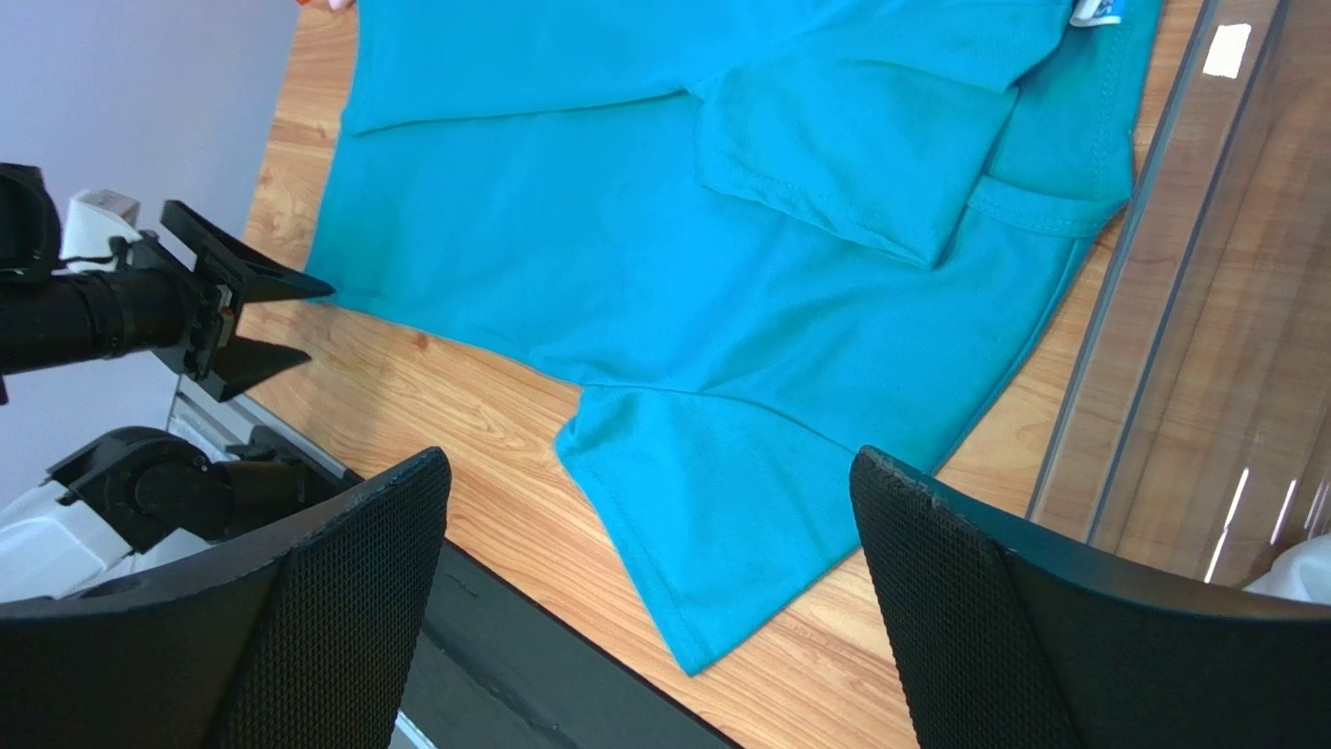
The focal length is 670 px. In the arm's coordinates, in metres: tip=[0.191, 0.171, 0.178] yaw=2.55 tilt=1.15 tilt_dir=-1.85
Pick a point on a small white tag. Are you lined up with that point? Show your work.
Small white tag: pixel (1222, 63)
Spot straight below the gripper: (883, 466)
Gap right in the picture: about 0.126 m
Gap up in the picture: about 0.137 m
Picture right, in the arm's axes = (cos(yaw), sin(yaw)) = (cos(2.55), sin(2.55)) = (-0.830, 0.558)
Picture up, in the arm's axes = (-sin(yaw), cos(yaw)) = (-0.558, -0.830)
Move = gap right * picture right + gap up * picture up = 0.126 * (-0.830, 0.558) + 0.137 * (-0.558, -0.830) = (-0.181, -0.043) m
Target = tip + move = (0.191, 0.171) + (-0.181, -0.043) = (0.010, 0.128) m
Length of the move = sqrt((-0.181)^2 + (-0.043)^2) = 0.186 m
Lined up (within 0.02 m)? 0.186 >= 0.02, so no
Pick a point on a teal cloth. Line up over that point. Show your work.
Teal cloth: pixel (746, 206)
Spot straight below the gripper: (883, 466)
Gap right in the picture: about -0.061 m
Gap up in the picture: about 0.131 m
Picture right, in the arm's axes = (cos(yaw), sin(yaw)) = (cos(2.55), sin(2.55)) = (-0.830, 0.558)
Picture up, in the arm's axes = (-sin(yaw), cos(yaw)) = (-0.558, -0.830)
Move = gap right * picture right + gap up * picture up = -0.061 * (-0.830, 0.558) + 0.131 * (-0.558, -0.830) = (-0.022, -0.143) m
Target = tip + move = (0.191, 0.171) + (-0.022, -0.143) = (0.169, 0.028) m
Length of the move = sqrt((-0.022)^2 + (-0.143)^2) = 0.145 m
Lined up before moving (within 0.02 m)? 0.145 >= 0.02, so no
